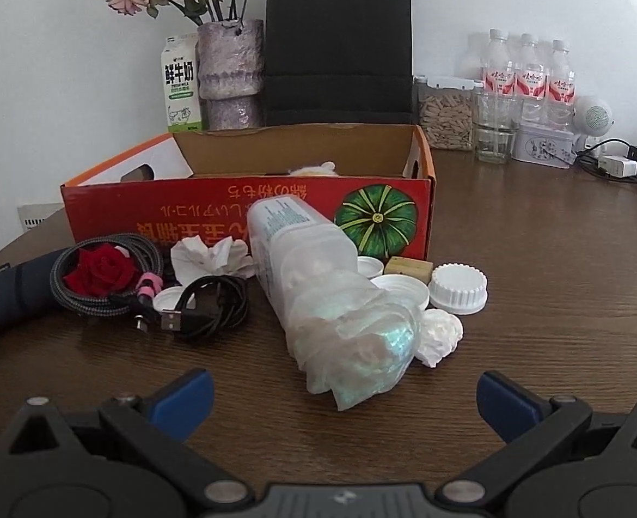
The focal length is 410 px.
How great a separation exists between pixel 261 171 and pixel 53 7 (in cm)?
89.1

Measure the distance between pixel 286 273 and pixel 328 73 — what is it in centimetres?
53.7

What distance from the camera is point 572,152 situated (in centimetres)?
55.8

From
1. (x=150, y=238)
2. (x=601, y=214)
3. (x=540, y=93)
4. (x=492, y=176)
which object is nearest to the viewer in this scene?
(x=150, y=238)

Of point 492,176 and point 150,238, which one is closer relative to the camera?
point 150,238

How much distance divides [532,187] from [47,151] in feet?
3.955

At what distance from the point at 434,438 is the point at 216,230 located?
0.218 m

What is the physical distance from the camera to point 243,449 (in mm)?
168

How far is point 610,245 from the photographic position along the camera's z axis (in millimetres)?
325

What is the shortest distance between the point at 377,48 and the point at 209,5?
0.305 meters

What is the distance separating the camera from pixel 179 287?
10.67 inches

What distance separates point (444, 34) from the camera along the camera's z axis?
0.645 meters

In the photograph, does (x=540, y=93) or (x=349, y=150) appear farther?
(x=540, y=93)

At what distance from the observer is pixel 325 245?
198mm

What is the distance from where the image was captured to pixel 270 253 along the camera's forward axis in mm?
209

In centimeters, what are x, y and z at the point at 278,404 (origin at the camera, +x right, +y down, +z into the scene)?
(-2.0, 7.2, 19.1)

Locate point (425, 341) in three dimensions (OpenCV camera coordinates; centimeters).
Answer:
(5.6, 4.3, 20.4)

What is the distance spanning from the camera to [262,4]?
687 mm

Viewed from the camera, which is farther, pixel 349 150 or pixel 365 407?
pixel 349 150

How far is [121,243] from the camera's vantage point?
0.954 feet

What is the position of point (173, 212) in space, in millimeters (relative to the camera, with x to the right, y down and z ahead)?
(-114, -37, 306)

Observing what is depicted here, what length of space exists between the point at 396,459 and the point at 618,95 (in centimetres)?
82.4

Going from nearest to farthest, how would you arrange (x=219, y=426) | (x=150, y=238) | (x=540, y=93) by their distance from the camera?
(x=219, y=426) → (x=150, y=238) → (x=540, y=93)
